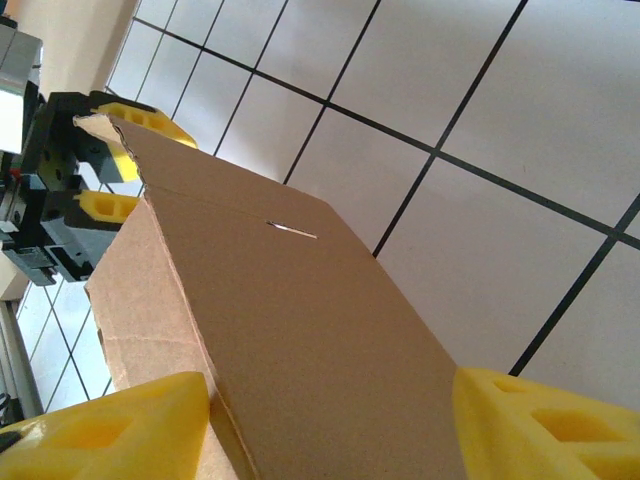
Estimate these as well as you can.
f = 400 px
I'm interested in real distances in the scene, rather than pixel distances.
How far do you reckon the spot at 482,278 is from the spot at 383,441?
about 120 mm
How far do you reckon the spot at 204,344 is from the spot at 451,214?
about 166 mm
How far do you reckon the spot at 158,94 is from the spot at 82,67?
about 253 mm
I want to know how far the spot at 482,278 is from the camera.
about 206 mm
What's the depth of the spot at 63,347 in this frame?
about 509 mm
